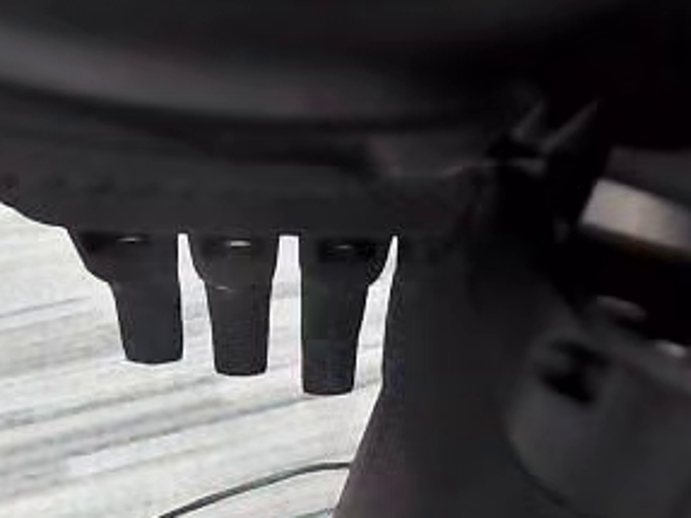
Camera distance of the spot at (571,348) in centimetres?
Answer: about 5.9 centimetres
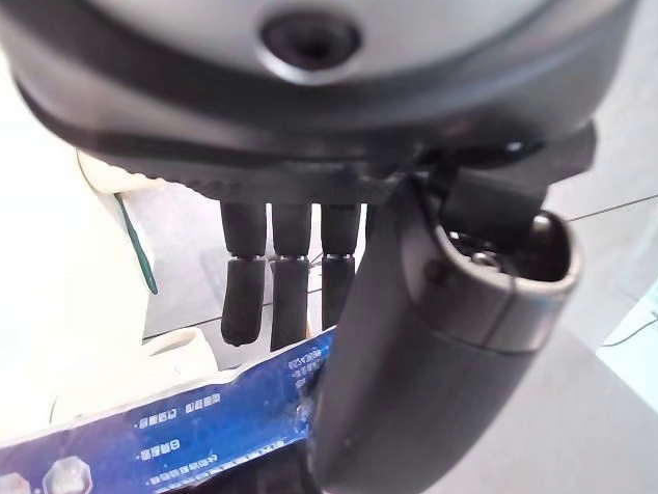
Camera distance of the spot at (250,418) in centimetres?
Answer: about 11.1 centimetres
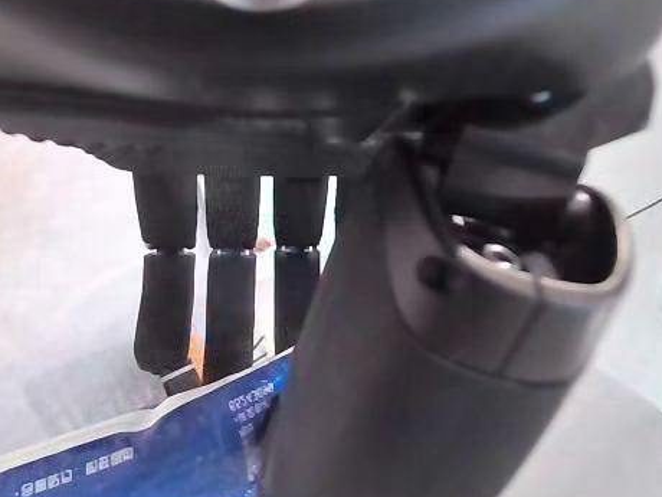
Camera distance of the spot at (243,378) in centimetres?
Answer: about 11.5 centimetres
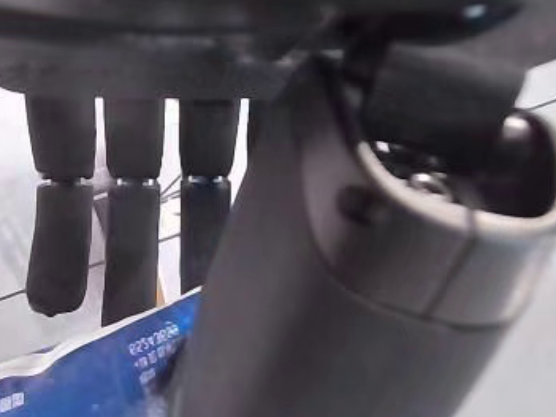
Camera distance of the spot at (141,316) in centimetres?
Answer: about 11.8 centimetres
